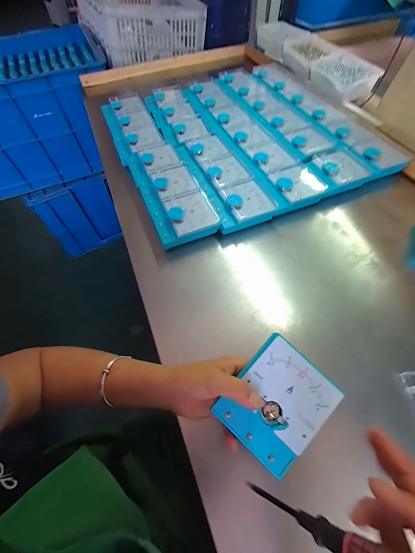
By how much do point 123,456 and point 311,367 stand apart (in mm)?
333

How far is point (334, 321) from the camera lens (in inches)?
15.30

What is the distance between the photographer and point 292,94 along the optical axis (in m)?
0.709

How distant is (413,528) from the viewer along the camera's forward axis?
11.8 centimetres

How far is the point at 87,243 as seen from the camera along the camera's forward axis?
142.1cm

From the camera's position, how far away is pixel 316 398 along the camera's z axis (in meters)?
0.261

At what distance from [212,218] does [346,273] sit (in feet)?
0.838

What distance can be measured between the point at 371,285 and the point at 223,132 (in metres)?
0.486

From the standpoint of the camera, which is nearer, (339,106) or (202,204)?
(202,204)

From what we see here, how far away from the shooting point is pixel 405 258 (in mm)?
440

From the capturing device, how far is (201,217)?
45.2cm

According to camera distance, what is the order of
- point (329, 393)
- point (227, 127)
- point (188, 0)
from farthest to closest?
point (188, 0)
point (227, 127)
point (329, 393)

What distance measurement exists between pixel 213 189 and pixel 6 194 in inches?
42.61

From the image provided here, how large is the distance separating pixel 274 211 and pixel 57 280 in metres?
1.701

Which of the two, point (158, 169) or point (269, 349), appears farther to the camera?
point (158, 169)

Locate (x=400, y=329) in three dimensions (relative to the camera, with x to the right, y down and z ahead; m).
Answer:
(0.294, 0.081, 0.368)

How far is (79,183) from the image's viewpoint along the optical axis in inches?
45.95

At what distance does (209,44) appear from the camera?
3.313 feet

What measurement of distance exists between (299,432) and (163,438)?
0.869 ft

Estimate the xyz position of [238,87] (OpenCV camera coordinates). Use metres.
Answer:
(0.094, -0.573, 0.733)

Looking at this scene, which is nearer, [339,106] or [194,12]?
[339,106]

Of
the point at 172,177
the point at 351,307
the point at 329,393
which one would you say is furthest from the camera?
the point at 172,177

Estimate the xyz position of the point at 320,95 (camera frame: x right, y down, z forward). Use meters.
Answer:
(0.325, -0.520, 0.694)
